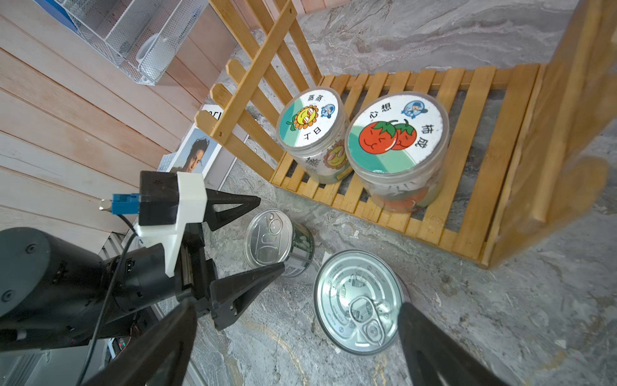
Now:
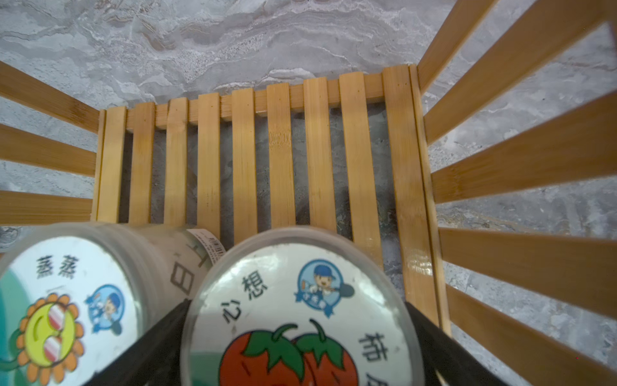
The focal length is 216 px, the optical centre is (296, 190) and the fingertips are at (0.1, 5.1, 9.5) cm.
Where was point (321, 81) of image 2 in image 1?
[460, 70]
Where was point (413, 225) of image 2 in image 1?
[495, 162]
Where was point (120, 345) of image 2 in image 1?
[328, 121]
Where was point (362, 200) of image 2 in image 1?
[461, 140]
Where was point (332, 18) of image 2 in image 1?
[489, 37]
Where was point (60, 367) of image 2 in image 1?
[306, 125]
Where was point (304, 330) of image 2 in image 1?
[400, 122]
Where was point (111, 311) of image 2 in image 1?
[329, 111]
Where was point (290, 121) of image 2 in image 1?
[428, 90]
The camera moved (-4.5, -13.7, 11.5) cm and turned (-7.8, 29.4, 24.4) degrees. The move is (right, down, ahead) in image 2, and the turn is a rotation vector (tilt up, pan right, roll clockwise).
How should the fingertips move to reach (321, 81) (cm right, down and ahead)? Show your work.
In image 1: (460, 70)
Lens distortion: small, but non-square pixels can throw off triangulation
Depth ~ 18.0 cm
Right of the camera ~ 2.1 cm
Down from the camera ~ -8.5 cm
Offset = (right, down, depth) - fingertips = (2.1, -8.5, 18.0) - (0.1, 5.1, 9.5) = (2.0, -13.6, 8.5) cm
If I closed now, would that point be between the fingertips? no
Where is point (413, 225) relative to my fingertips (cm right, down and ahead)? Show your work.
In image 1: (495, 162)
Lens distortion: small
With the camera's turn undone = (495, 162) rotated by (7.8, -29.4, -24.4) degrees = (326, 98)
Disparity in y = 98 - 225 = -127 px
Pixels from centre = 98 - 190 = -92 px
Depth = (focal length * move down - pixels from centre * move ahead) / disparity = (216 * (-13.7) - (-92) * 11.5) / (-127) = (-2959.2 - (-1058)) / (-127) = -1901.2 / (-127) = 15.0 cm
Right of the camera ~ 8.2 cm
Down from the camera ~ 2.3 cm
Offset = (right, down, depth) - fingertips = (8.2, 2.3, 15.0) - (0.1, 5.1, 9.5) = (8.1, -2.8, 5.5) cm
If I closed now, would that point be between the fingertips? no
